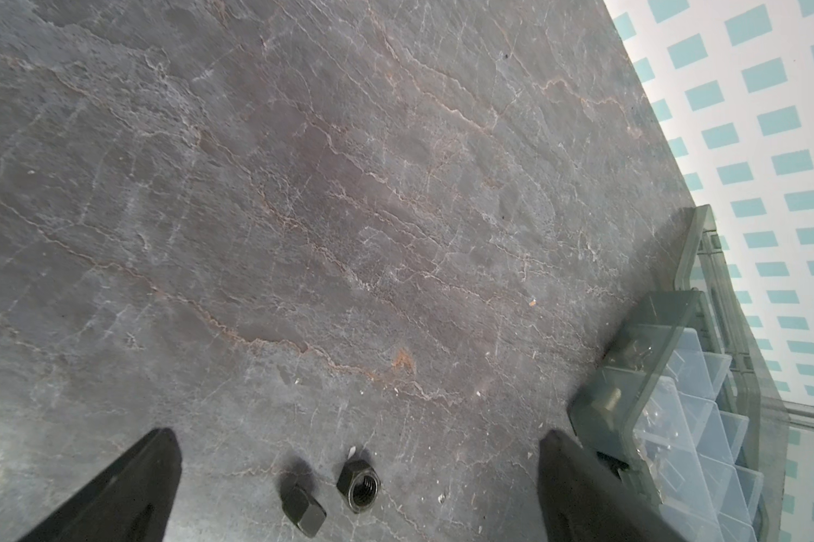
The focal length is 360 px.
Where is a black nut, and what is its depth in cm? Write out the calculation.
Position in the image: (360, 482)
Endpoints: (342, 494), (376, 473)
Size in pixels = sqrt((376 - 342)^2 + (494 - 473)^2) = 40 px
Actual size: about 2.1 cm
Distance = focal length * actual size / size in pixels = 360 * 2.1 / 40 = 18.9 cm
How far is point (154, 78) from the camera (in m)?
0.172
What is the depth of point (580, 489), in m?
0.076
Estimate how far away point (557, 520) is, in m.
0.082
